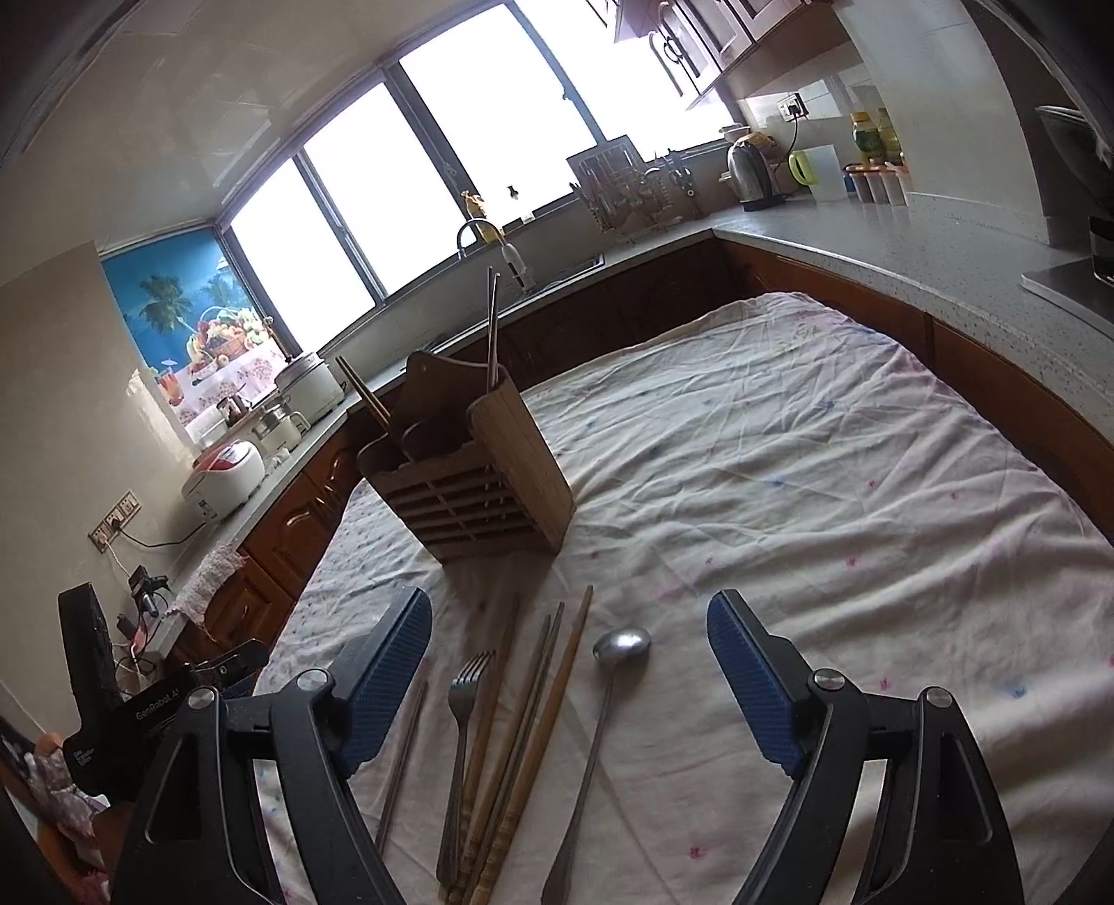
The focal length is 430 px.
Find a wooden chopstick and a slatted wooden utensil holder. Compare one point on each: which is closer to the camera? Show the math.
Wooden chopstick: pixel (539, 743), depth ~ 21.3 cm
Slatted wooden utensil holder: pixel (466, 466), depth ~ 31.3 cm
Depths: 21.3 < 31.3
Closer to the camera: wooden chopstick
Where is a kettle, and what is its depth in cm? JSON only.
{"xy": [748, 168], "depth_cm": 95.8}
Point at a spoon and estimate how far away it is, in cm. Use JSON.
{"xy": [620, 645], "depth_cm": 24.2}
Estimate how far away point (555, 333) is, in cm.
129.3
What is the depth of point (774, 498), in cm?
27.8
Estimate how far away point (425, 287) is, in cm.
176.8
